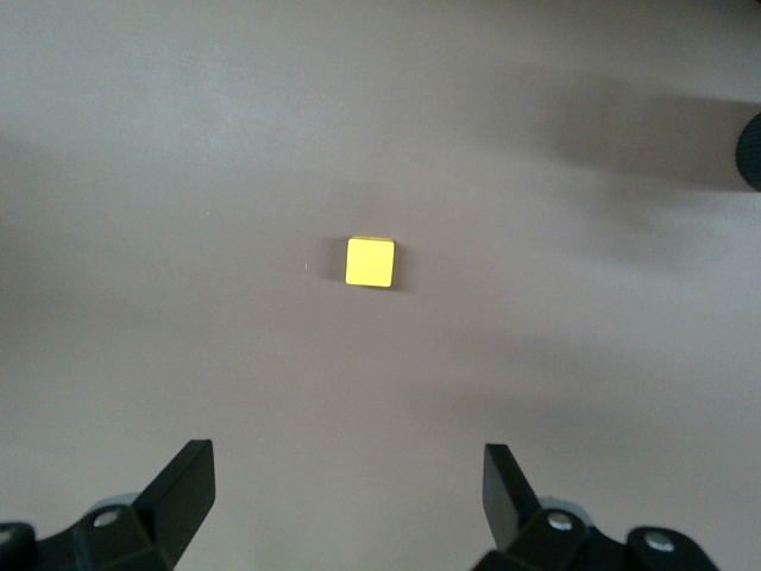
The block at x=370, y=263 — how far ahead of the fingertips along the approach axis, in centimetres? 34
